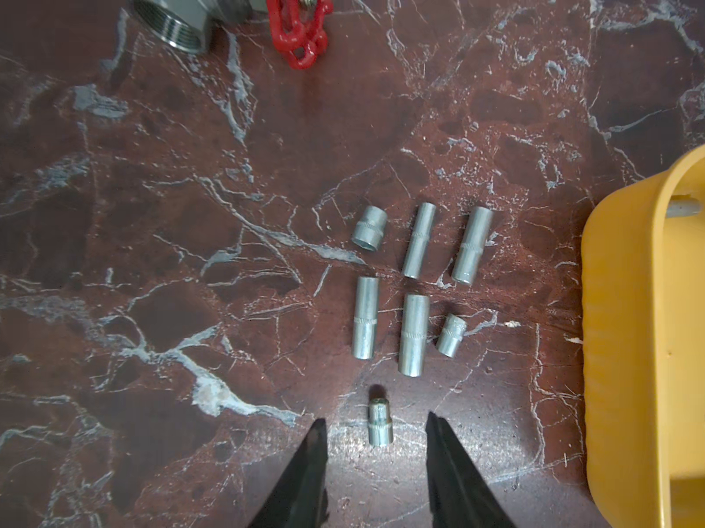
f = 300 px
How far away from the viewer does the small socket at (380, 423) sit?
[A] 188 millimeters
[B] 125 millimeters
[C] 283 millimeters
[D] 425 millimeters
A
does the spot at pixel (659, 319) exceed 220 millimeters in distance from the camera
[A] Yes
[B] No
B
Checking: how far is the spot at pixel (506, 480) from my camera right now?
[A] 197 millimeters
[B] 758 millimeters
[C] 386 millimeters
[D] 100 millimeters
A
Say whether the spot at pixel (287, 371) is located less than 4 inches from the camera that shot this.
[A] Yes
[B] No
B
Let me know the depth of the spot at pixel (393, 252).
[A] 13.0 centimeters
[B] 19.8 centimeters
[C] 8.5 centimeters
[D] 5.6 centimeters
B
